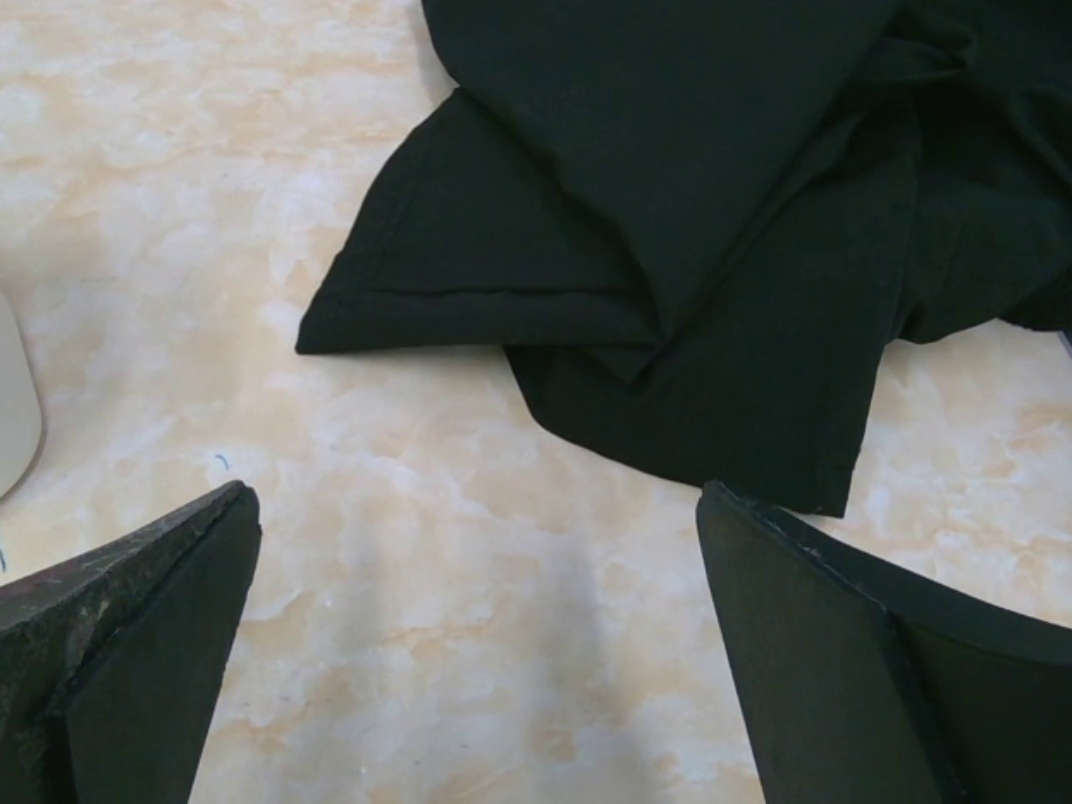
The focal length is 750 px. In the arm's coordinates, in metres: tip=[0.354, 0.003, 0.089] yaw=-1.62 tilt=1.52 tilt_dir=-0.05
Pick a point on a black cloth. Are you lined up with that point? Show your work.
Black cloth: pixel (742, 176)
Spot straight below the gripper: (472, 630)
Gap right in the picture ≈ 0.071 m
Gap up in the picture ≈ 0.104 m
Picture right, in the arm's axes = (cos(yaw), sin(yaw)) = (cos(-1.62), sin(-1.62)) = (-0.049, -0.999)
Picture up, in the arm's axes = (-sin(yaw), cos(yaw)) = (0.999, -0.049)
Move = gap right · picture right + gap up · picture up = 0.071 · (-0.049, -0.999) + 0.104 · (0.999, -0.049) = (0.100, -0.076) m
Target = tip + move = (0.354, 0.003) + (0.100, -0.076) = (0.454, -0.073) m
Length of the move = √(0.100² + (-0.076)²) = 0.126 m
Lined up (within 0.02 m)? 0.126 ≥ 0.02, so no
